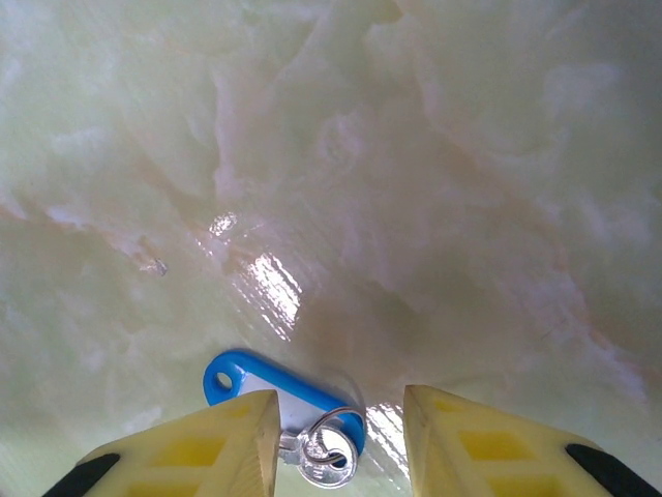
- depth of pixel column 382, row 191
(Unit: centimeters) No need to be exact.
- It's about 10 cm away.
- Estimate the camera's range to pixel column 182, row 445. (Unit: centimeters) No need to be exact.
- It's roughly 7 cm from the lens.
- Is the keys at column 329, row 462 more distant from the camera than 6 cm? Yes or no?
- yes
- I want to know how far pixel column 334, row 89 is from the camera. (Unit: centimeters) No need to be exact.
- About 10 cm from the camera.
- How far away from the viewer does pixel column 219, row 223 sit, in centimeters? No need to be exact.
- It's 11 cm away.
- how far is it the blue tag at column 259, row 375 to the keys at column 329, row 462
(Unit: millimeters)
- About 30 mm, straight-line.
